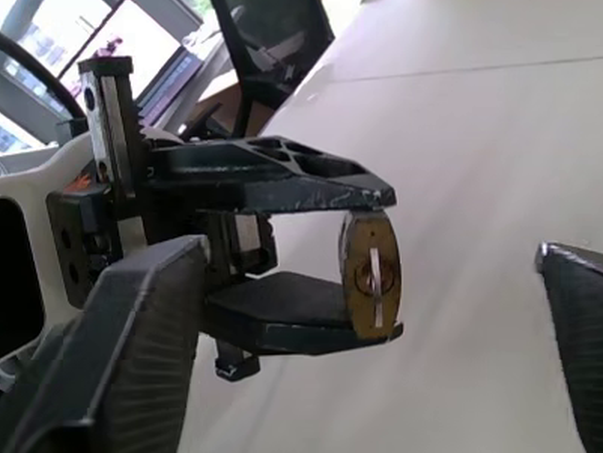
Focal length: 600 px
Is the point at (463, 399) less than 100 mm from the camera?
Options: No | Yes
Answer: No
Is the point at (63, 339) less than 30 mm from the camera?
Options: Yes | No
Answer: No
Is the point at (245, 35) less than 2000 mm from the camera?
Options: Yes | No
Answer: Yes
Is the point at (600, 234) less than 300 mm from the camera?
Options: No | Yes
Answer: Yes
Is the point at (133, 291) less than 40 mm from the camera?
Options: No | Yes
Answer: No
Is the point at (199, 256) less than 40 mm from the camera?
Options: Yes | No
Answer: No
